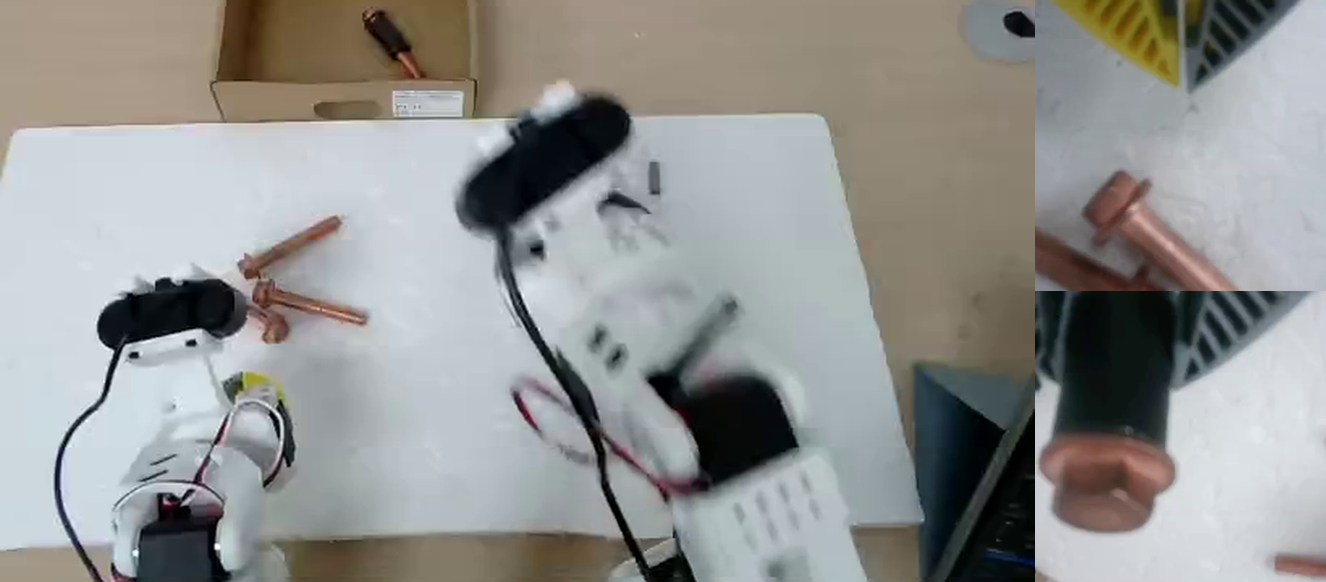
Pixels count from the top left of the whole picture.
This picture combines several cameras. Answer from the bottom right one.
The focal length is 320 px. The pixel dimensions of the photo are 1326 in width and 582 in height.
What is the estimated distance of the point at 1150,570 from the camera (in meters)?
0.270

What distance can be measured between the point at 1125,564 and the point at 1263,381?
0.704 feet

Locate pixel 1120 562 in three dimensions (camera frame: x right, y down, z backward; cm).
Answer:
(-5.0, 10.5, -27.4)

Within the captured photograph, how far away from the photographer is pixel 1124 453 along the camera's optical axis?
95 millimetres

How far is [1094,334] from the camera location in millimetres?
111

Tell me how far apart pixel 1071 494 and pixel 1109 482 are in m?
0.011

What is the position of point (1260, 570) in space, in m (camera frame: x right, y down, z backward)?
(0.065, 0.110, -0.265)

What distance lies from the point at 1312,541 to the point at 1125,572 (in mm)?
158

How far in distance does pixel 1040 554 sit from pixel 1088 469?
0.227m

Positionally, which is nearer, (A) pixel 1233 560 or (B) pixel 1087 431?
(B) pixel 1087 431

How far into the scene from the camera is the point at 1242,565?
0.267 metres

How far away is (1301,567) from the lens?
25.9cm

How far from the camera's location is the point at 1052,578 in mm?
272

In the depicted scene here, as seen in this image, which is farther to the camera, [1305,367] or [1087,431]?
[1305,367]

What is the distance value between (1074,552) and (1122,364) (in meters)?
0.224

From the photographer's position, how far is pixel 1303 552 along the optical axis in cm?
26.8

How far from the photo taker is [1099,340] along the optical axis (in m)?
0.110

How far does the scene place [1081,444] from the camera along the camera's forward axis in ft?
0.309

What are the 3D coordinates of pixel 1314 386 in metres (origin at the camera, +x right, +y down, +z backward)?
(0.132, -0.050, -0.318)
